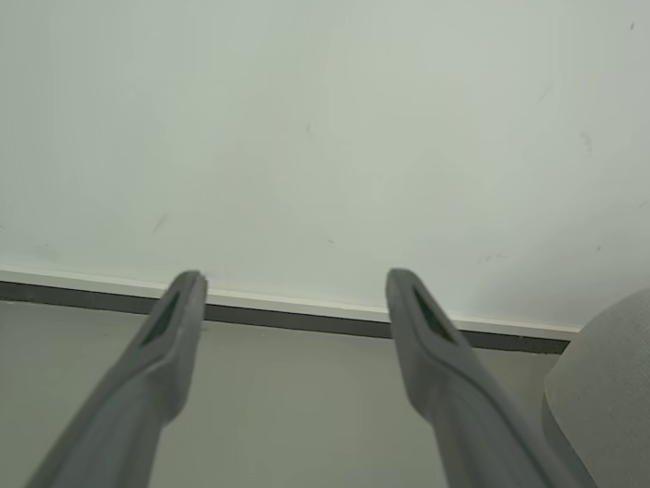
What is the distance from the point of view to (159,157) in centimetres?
64.0

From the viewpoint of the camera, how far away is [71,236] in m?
0.683

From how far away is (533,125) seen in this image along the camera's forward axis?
27.44 inches

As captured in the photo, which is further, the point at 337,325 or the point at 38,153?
the point at 337,325

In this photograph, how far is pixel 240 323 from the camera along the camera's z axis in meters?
0.818

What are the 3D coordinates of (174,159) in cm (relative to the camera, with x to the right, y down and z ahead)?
(-22.1, -12.5, 64.4)

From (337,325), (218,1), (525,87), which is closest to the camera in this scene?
(218,1)

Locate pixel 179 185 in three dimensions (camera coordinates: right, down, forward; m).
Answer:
(-0.220, -0.089, 0.667)

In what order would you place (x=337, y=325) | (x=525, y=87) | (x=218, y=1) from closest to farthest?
(x=218, y=1)
(x=525, y=87)
(x=337, y=325)

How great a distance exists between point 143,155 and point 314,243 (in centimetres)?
30.4

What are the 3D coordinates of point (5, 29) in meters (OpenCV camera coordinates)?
(-0.403, -0.272, 0.525)

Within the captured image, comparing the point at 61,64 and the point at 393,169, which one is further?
the point at 393,169

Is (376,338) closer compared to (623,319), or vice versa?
(623,319)

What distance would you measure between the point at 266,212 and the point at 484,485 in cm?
66.5

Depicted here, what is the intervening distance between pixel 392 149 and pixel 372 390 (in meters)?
0.400

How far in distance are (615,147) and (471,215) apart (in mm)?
240

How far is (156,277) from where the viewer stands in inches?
29.39

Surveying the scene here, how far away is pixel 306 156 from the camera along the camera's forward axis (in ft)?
2.207

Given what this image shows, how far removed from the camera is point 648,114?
71.2 cm

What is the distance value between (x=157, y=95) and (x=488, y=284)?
0.652m

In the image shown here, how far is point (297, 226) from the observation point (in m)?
0.735

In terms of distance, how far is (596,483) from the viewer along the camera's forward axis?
0.575m

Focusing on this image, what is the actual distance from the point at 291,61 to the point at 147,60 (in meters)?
0.191
